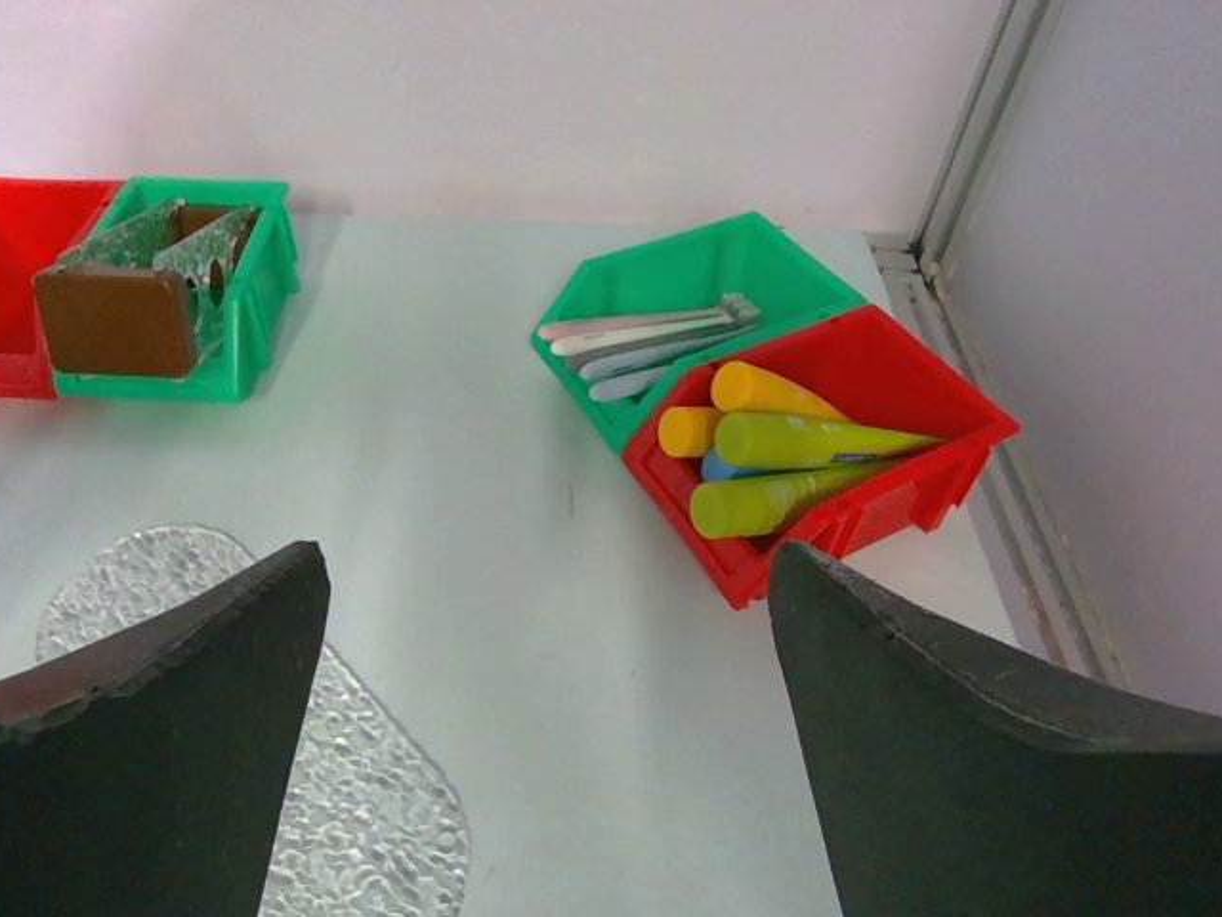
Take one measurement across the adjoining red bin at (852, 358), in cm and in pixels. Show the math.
Actual size ≈ 18.5 cm
Edges: (662, 510), (969, 384)
Size in the image = sqrt((969 - 662)^2 + (510 - 384)^2) = 332 px
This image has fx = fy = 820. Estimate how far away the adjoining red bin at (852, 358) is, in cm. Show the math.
Distance = focal length * actual size / size in the image = 820 * 18.5 / 332 = 45.7 cm
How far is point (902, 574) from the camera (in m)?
0.47
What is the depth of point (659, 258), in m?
0.57
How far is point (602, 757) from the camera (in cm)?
39.7
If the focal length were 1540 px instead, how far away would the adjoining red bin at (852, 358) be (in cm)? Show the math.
Distance = focal length * actual size / size in the image = 1540 * 18.5 / 332 = 85.8 cm
